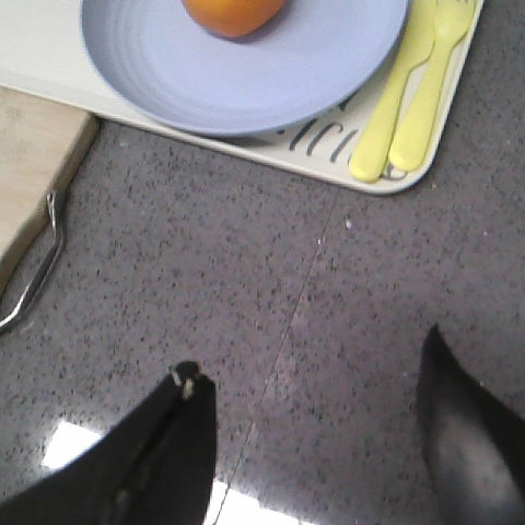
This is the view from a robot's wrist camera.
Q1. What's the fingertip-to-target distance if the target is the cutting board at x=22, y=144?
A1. 321 millimetres

